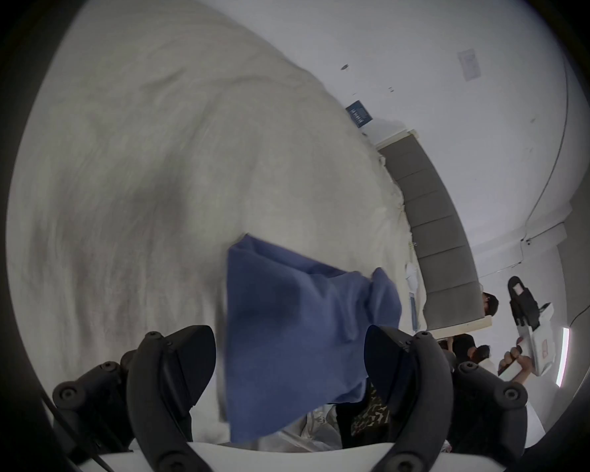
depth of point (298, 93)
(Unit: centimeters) Maybe 41.5 centimeters.
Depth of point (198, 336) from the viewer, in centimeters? I'd estimate 7.8 centimeters.
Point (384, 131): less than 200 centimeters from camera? Yes.
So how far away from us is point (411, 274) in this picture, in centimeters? Close to 61.2 centimeters.
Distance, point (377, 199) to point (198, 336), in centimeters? Somewhere around 62.0 centimeters.
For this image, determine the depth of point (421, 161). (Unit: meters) Estimated at 0.876 meters.
